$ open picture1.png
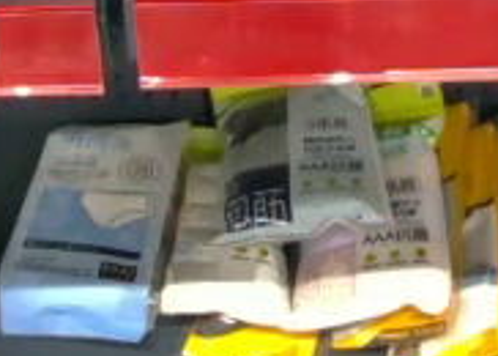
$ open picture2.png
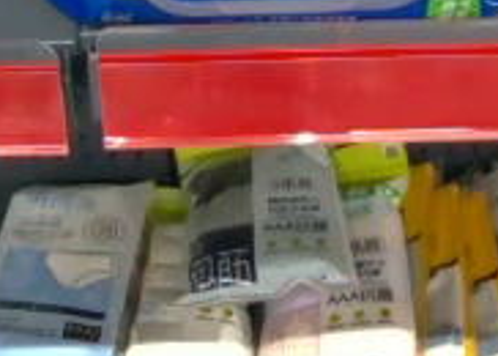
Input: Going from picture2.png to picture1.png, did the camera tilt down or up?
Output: Down
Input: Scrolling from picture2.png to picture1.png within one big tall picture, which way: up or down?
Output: Down
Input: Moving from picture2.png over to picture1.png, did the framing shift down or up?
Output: Down
